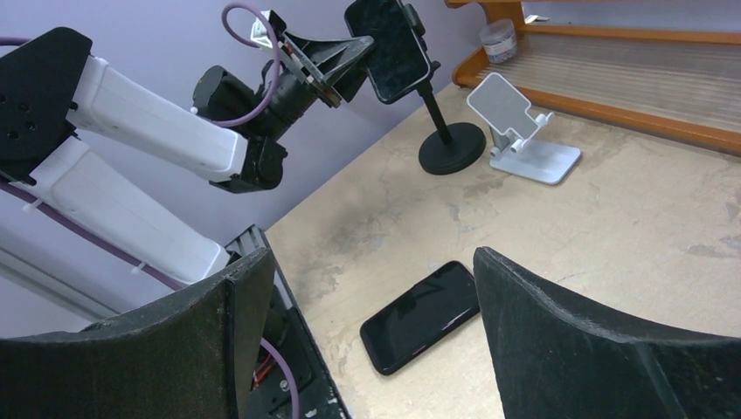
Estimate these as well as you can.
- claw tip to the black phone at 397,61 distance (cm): 37.4
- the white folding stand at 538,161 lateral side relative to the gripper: right
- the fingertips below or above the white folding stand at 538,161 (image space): below
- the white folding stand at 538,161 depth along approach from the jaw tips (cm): 29.7
